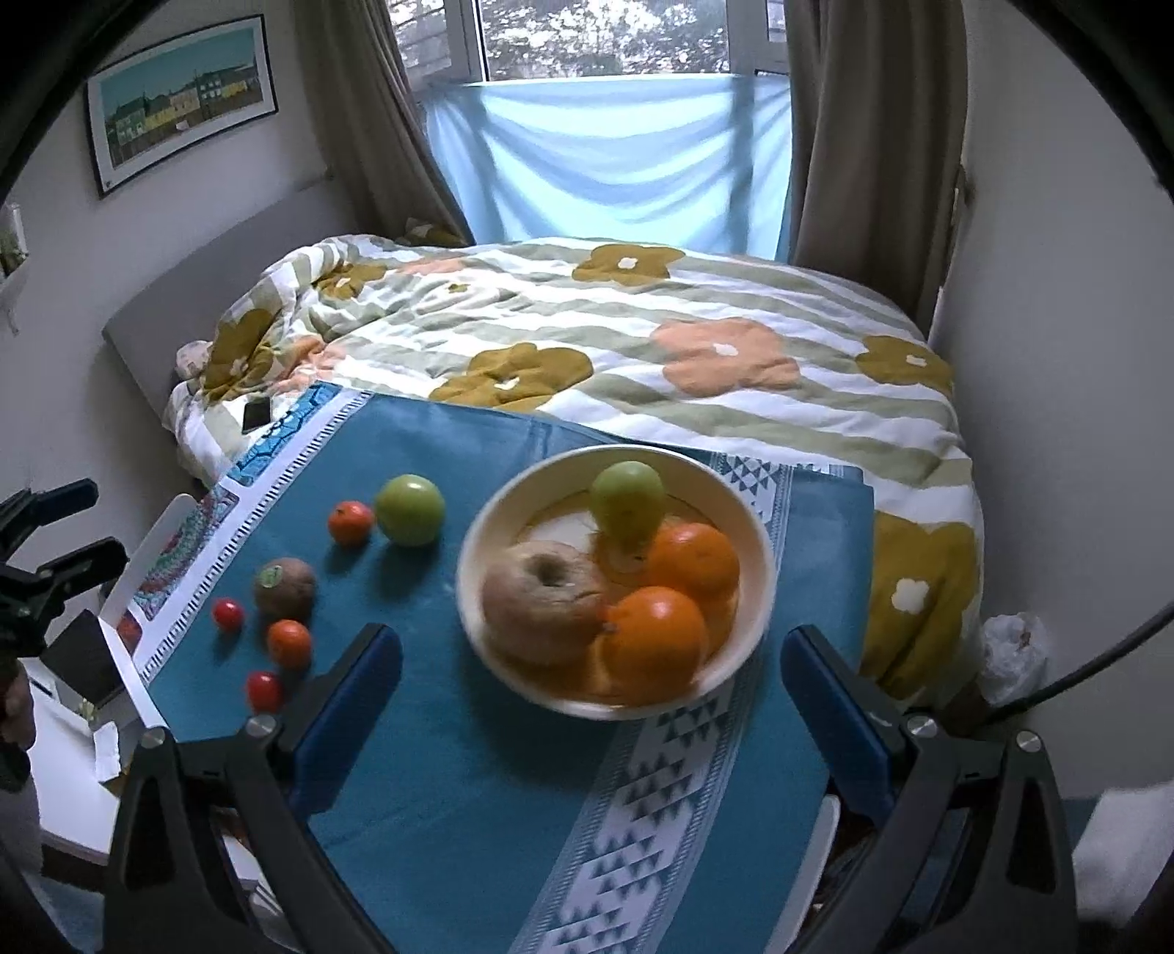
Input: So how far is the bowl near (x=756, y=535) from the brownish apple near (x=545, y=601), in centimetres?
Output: 14.4 cm
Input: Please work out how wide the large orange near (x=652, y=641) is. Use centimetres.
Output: 5.4 cm
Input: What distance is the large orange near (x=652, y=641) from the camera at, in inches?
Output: 8.2 in
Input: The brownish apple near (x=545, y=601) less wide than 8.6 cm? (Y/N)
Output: Y
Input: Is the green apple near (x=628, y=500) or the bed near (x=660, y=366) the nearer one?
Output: the green apple
